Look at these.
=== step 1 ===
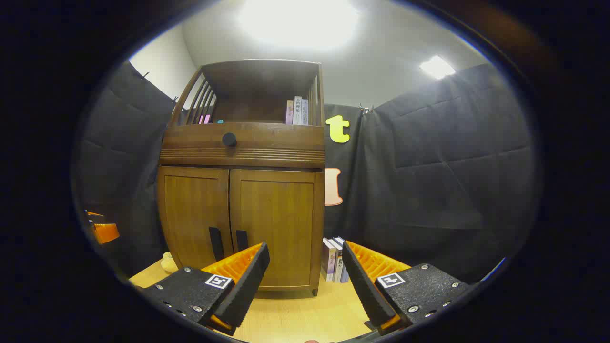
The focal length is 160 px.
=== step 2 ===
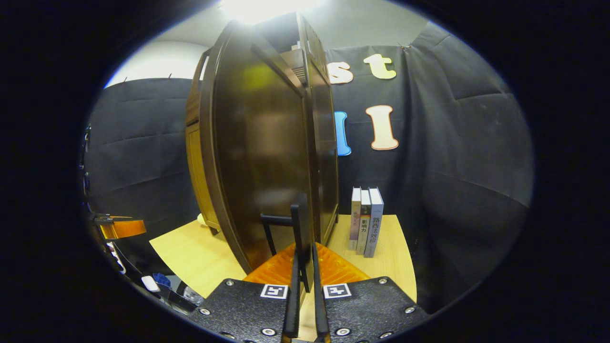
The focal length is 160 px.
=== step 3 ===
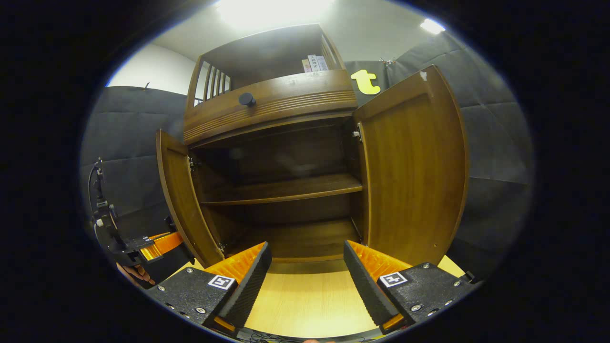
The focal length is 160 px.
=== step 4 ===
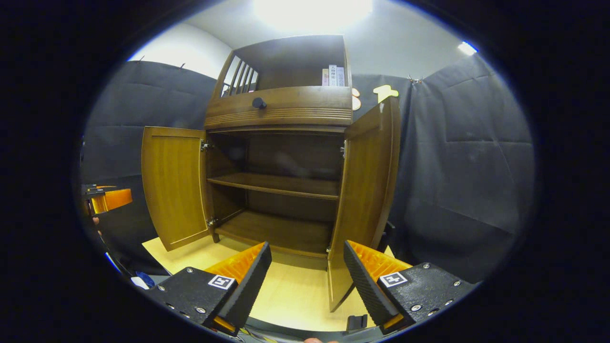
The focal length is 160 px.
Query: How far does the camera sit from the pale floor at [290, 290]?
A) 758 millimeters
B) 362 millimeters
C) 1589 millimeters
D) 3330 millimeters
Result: B
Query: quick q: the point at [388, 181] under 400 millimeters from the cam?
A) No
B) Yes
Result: B
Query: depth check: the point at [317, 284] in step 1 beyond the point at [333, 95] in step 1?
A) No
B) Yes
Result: A
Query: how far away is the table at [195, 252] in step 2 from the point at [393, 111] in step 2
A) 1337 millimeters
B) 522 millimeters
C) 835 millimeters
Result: A
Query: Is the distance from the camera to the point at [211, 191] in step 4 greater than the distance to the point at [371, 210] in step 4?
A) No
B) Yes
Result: B
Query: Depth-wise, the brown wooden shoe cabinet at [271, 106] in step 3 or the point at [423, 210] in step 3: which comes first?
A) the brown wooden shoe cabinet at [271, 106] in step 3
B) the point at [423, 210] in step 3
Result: B
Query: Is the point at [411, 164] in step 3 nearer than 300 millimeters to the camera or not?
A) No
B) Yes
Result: B
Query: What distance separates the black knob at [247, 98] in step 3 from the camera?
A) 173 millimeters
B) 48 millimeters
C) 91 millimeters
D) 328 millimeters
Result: D
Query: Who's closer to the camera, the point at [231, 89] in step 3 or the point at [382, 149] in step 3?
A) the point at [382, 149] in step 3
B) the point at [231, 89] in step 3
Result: A
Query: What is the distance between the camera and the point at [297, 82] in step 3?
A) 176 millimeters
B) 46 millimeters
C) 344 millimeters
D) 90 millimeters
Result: C
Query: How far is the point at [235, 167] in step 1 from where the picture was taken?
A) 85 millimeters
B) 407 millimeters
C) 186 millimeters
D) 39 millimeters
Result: B
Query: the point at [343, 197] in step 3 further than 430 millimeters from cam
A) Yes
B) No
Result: A
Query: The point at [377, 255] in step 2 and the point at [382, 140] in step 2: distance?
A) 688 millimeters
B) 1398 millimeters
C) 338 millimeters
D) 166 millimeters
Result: A
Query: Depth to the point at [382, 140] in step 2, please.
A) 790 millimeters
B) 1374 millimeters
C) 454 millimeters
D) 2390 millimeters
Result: A
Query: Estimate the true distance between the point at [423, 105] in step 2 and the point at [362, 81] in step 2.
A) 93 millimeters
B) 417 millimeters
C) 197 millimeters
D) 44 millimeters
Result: B
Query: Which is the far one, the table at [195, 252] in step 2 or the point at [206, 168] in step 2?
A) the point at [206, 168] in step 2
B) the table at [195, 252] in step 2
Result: B
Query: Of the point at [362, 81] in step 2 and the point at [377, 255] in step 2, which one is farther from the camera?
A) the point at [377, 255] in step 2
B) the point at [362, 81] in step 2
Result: B
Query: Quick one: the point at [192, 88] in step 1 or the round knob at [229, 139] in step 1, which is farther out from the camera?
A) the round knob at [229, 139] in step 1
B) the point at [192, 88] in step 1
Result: B
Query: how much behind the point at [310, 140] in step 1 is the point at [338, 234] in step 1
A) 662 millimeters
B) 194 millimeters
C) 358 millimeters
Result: A
